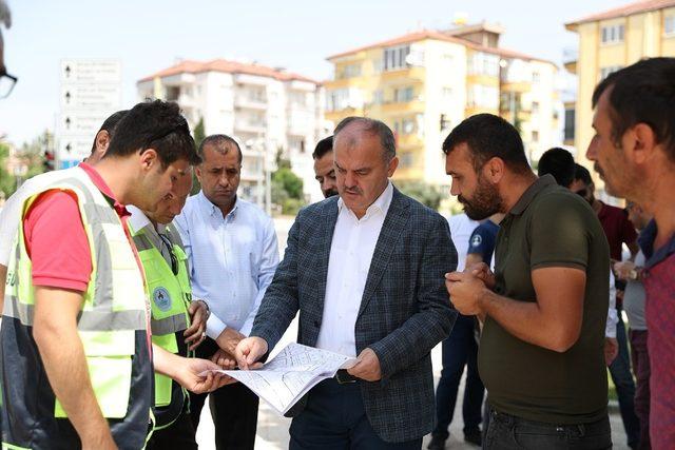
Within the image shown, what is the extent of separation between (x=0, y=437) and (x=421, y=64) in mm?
64301

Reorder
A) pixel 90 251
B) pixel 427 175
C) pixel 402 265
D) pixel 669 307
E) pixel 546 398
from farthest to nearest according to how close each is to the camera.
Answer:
pixel 427 175 > pixel 402 265 > pixel 546 398 > pixel 90 251 > pixel 669 307

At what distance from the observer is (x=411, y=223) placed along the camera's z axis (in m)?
3.77

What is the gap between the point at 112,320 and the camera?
2539 mm

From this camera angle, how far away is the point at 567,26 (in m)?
53.2

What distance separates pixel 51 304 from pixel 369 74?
69044mm

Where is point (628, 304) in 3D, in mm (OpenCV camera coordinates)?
(2148, 585, 6172)

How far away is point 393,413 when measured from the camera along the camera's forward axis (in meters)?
3.64

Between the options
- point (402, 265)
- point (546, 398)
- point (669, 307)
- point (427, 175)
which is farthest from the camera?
point (427, 175)

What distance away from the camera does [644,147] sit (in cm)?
210

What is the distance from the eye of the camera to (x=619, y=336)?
6.54 meters

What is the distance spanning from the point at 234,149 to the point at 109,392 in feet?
9.44

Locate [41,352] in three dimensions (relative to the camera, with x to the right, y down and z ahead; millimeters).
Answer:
(-852, 368, 2404)

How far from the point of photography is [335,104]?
71.8 metres

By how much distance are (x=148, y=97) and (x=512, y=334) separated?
1.92m

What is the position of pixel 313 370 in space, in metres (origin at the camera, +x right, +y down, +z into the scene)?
(-0.09, 0.58, 3.30)

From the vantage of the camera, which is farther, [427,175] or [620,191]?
[427,175]

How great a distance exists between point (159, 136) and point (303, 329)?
1.38 meters

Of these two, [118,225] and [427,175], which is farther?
[427,175]

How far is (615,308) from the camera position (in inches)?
243

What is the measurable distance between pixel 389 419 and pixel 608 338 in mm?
1444

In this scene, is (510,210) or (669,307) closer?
(669,307)

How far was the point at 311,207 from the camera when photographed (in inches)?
162
